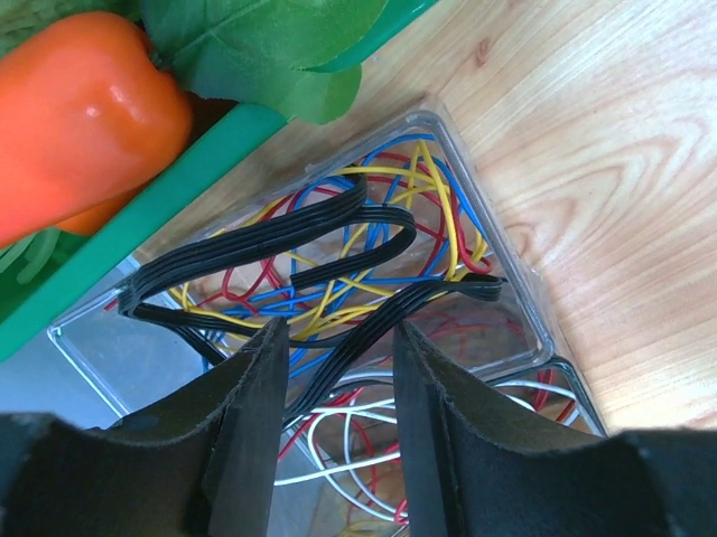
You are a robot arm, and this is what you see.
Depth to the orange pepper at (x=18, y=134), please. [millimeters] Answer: 121 mm
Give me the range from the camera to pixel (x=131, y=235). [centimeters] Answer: 15.2 cm
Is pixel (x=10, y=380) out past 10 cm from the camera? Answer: yes
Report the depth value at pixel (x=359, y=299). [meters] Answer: 0.205 m
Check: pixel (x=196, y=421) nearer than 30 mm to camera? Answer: no
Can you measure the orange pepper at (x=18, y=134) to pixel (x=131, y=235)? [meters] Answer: 0.042 m
